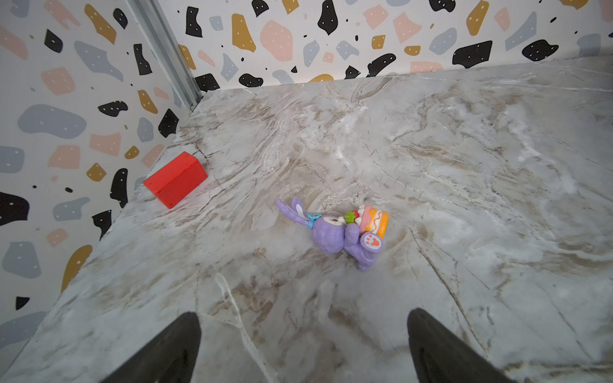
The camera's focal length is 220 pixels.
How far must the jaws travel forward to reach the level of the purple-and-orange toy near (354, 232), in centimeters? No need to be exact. 7
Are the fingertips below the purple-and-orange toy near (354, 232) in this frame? yes
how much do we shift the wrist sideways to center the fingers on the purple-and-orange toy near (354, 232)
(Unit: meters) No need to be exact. right: 0.04
